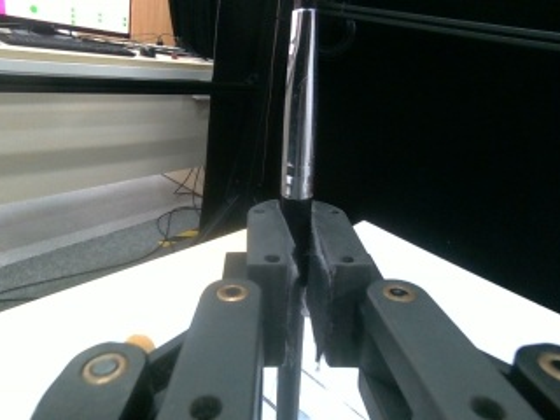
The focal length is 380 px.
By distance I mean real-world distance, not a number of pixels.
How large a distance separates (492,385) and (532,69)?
3.689 ft

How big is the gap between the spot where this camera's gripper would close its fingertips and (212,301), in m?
0.051

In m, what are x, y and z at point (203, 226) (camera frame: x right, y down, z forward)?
(-0.313, 0.068, 1.534)

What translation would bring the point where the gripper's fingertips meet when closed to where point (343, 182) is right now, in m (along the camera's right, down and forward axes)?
(0.213, -0.100, 1.204)

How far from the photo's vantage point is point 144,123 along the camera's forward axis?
152.5 cm

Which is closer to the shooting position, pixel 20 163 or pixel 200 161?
pixel 20 163

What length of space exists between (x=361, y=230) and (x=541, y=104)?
68.1 cm

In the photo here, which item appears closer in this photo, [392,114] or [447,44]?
[447,44]

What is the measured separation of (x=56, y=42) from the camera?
1.246 metres

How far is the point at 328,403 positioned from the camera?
29.1 cm

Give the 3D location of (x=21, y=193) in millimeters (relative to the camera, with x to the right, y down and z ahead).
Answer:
(-891, -57, 1251)

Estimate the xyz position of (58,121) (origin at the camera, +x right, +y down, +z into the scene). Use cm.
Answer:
(-76.0, -30.3, 125.1)

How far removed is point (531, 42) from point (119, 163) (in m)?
1.393

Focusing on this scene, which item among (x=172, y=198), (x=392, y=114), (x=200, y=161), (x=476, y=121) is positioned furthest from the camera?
(x=172, y=198)

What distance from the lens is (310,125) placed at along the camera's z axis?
92 millimetres

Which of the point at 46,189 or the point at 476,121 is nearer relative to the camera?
the point at 476,121

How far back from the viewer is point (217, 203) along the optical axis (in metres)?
1.505

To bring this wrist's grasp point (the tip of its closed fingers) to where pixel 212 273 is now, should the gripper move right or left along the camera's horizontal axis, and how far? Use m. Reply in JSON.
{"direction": "left", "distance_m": 0.083}

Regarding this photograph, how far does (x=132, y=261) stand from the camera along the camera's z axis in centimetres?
155.6

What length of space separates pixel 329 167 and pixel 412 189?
298 mm

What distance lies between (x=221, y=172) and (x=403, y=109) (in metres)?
0.673

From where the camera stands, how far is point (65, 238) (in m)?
1.558

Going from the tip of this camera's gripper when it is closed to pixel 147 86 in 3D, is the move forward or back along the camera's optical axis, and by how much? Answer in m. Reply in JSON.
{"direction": "forward", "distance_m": 0.904}

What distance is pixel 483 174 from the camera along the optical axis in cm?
104.1

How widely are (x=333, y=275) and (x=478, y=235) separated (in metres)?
1.139

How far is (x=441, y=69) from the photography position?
1061mm

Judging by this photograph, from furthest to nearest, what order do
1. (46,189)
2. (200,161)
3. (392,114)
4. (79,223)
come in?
1. (200,161)
2. (79,223)
3. (46,189)
4. (392,114)
